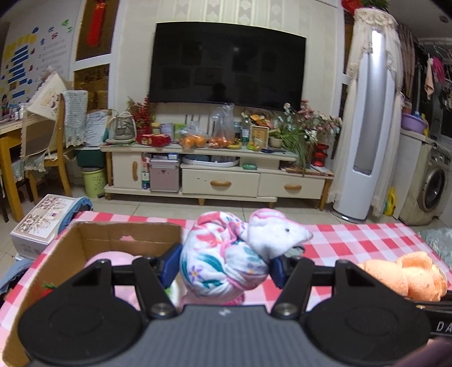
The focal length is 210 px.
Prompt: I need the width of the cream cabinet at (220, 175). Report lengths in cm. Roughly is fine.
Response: About 16 cm

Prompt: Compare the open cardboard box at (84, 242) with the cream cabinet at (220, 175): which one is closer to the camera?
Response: The open cardboard box

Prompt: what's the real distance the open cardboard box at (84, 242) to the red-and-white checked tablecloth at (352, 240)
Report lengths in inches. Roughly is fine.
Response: About 25 in

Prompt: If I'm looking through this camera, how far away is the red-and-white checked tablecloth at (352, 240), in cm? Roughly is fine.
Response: About 50 cm

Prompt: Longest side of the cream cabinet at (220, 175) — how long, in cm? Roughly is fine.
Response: About 52 cm

